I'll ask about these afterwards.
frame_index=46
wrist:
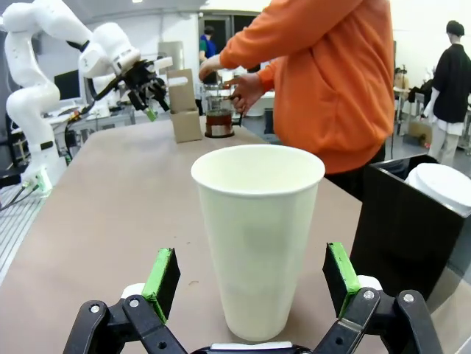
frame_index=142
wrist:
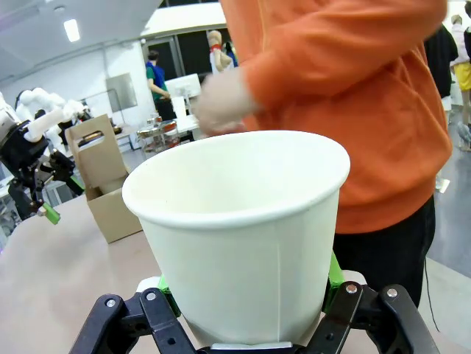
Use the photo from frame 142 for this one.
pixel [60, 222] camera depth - 60.0 centimeters
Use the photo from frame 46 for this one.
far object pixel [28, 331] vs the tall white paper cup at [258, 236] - Pixel [28, 331]
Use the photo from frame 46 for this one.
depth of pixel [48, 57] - 482.9 centimeters
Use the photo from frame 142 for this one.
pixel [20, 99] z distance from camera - 148.3 centimeters
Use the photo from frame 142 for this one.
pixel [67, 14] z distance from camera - 261.0 centimeters
